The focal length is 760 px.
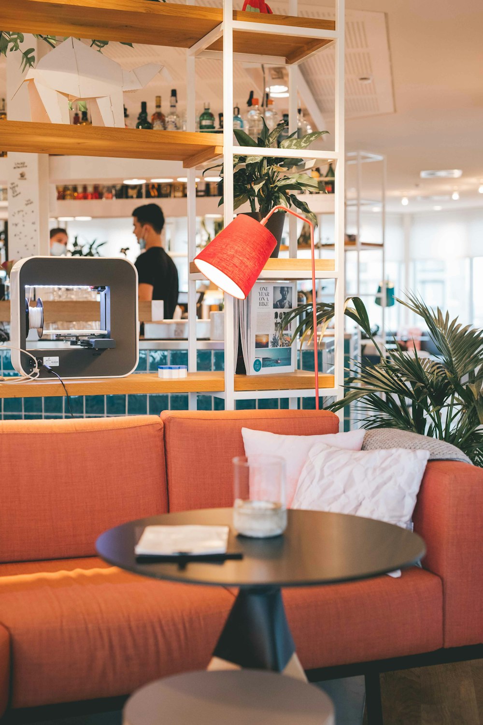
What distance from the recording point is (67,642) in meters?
1.74

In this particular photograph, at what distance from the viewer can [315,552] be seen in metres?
1.42

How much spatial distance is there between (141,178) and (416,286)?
917 cm

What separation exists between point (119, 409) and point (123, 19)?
177 cm

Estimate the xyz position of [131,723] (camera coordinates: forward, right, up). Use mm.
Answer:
(1197, -173, -566)

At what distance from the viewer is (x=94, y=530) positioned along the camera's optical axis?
2.26 metres

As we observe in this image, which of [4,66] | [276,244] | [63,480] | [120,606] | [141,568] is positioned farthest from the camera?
[4,66]

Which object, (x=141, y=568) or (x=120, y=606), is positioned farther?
(x=120, y=606)

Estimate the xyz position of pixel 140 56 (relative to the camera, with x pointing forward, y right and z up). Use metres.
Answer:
(4.89, -0.65, 1.96)

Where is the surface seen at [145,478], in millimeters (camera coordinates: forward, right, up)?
(2346, -295, -357)

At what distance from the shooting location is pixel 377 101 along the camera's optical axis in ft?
19.9

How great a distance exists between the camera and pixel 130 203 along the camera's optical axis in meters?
7.01

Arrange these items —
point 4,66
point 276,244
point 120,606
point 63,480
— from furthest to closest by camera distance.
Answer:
point 4,66 → point 276,244 → point 63,480 → point 120,606

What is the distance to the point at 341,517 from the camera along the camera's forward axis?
168cm

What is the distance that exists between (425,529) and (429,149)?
22.1ft

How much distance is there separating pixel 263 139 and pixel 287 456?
49.0 inches

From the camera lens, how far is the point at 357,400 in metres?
2.88

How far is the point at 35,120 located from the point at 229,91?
0.69 m

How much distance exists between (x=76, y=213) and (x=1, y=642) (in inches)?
231

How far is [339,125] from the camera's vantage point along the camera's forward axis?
9.41ft

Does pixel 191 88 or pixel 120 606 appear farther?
pixel 191 88

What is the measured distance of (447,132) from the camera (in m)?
7.31

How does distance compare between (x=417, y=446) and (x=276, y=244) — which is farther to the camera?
(x=276, y=244)
